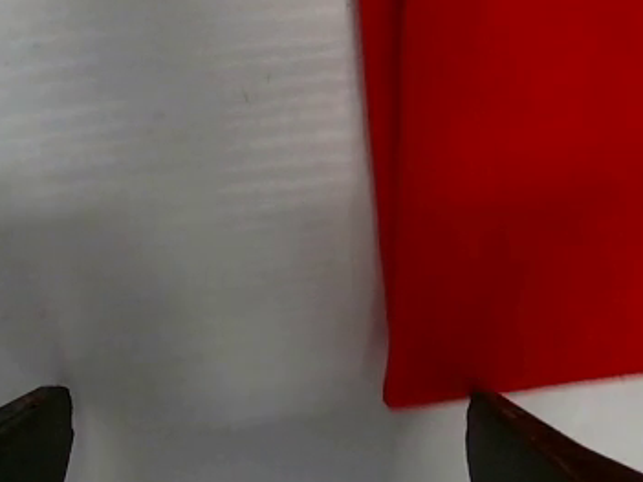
> Would you say the spot at pixel 389,416 or the spot at pixel 110,343 is farther from the camera? Answer in a sentence.
That's the spot at pixel 389,416.
> checking depth order, the spot at pixel 72,396 or the spot at pixel 394,442 nearer the camera? Answer in a sentence.
The closer one is the spot at pixel 72,396.
> Compute the depth of the spot at pixel 305,365 in camera coordinates. Tell me briefly.
Close to 16 cm.
